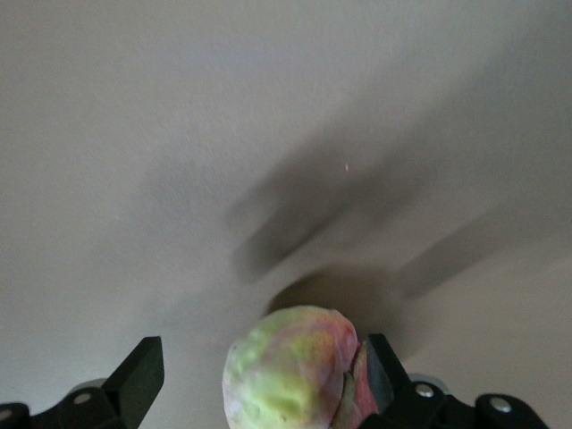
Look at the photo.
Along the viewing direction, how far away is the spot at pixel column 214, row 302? The camera is 19.5 centimeters from the spot at pixel column 214, row 302.
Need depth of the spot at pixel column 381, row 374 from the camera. Approximately 12.5 centimeters.
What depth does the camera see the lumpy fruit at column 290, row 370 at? Close to 13.7 centimeters.
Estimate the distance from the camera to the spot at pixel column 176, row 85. Close to 14.9 centimeters.
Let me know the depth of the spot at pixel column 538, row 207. That's 15.1 centimeters.
